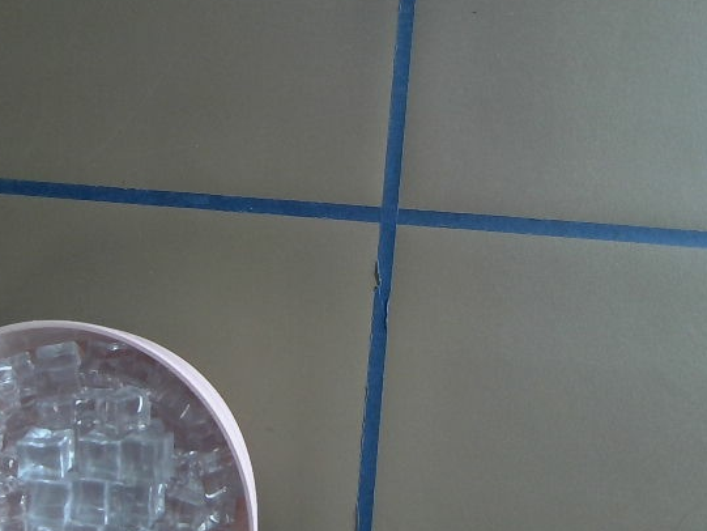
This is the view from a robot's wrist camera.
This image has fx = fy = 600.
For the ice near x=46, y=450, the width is 2.9 cm.
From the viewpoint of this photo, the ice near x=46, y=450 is 32.9 cm away.
